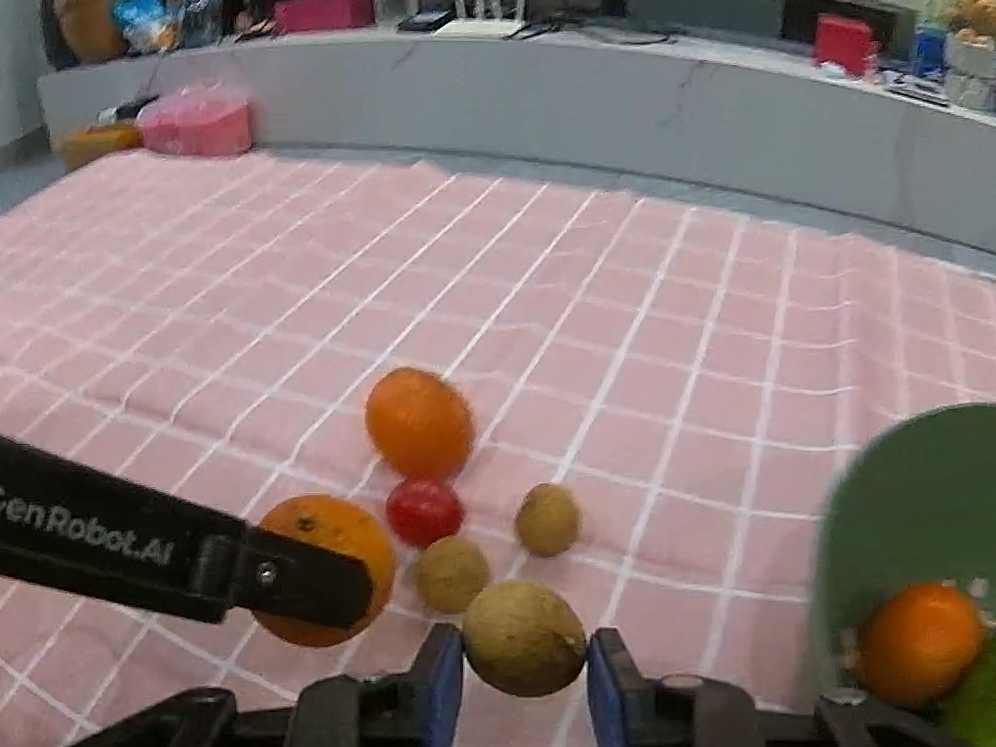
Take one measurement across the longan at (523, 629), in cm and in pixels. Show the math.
True size ≈ 2.3 cm
Edges: (523, 580), (523, 698)
Size in pixels = 698 − 580 = 118 px
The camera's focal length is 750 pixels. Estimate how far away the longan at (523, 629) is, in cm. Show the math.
Distance from the camera = focal length × true size / size in pixels = 750 × 2.3 / 118 = 14.6 cm
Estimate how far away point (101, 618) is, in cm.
25.2
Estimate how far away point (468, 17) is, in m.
1.67
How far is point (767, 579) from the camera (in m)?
0.27
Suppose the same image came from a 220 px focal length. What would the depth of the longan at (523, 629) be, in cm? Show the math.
Distance from the camera = focal length × true size / size in pixels = 220 × 2.3 / 118 = 4.3 cm
